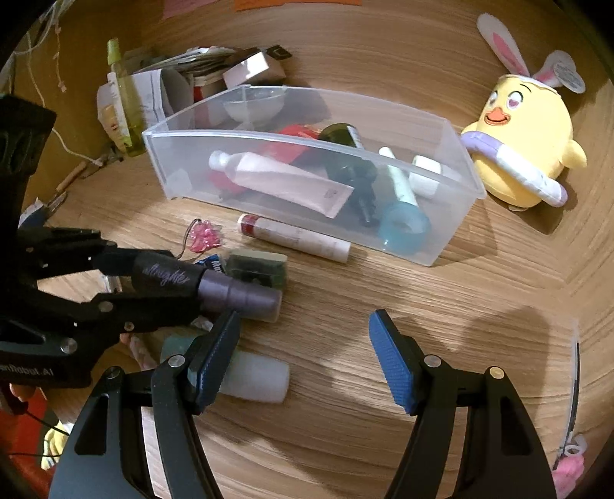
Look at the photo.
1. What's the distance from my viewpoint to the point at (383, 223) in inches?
5.8 inches.
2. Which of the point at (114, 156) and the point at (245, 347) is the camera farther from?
The point at (114, 156).
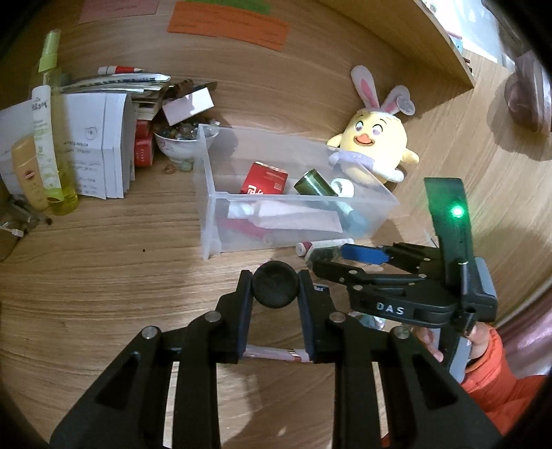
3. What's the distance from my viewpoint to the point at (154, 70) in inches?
9.3 inches.
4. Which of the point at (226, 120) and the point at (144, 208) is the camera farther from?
The point at (226, 120).
